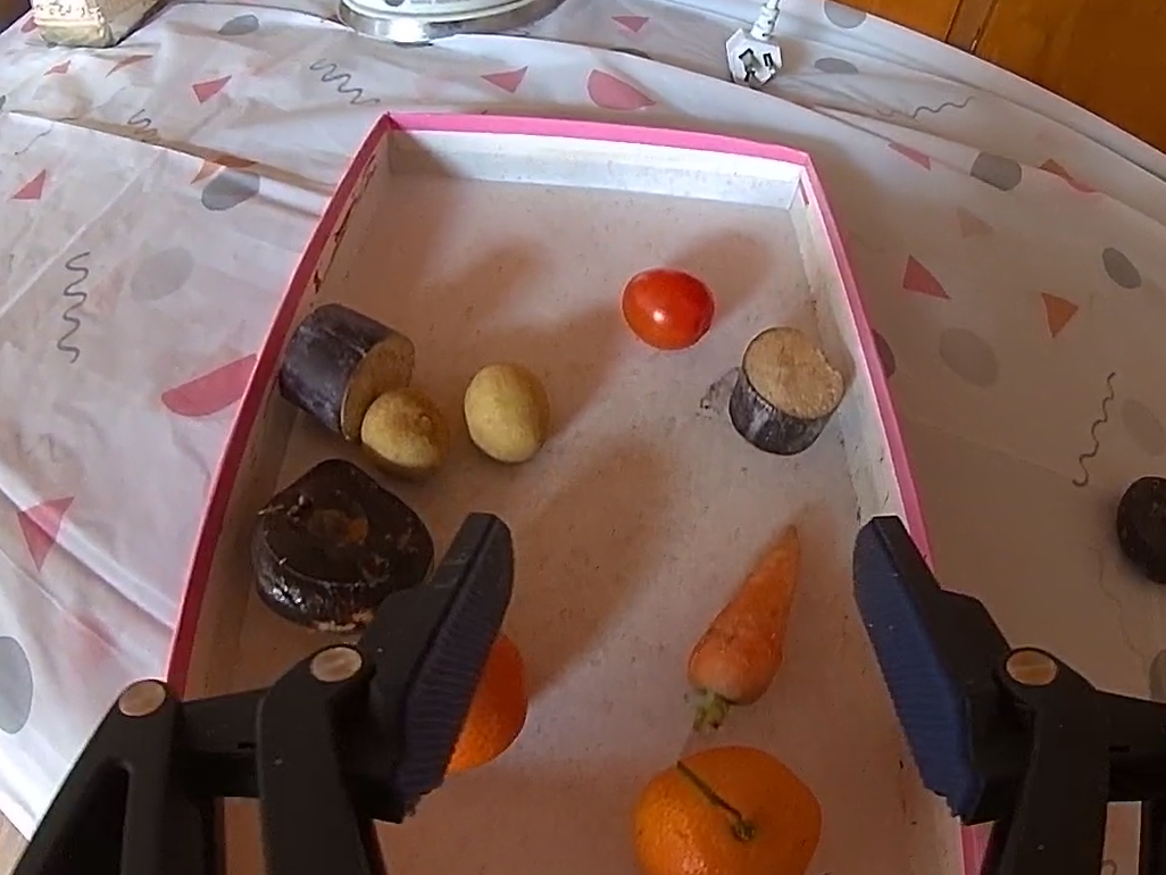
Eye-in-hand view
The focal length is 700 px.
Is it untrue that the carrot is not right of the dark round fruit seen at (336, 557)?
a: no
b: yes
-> b: yes
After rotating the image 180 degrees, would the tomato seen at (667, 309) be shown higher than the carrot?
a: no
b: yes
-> a: no
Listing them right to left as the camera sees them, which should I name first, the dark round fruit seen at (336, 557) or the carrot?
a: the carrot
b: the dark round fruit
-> a: the carrot
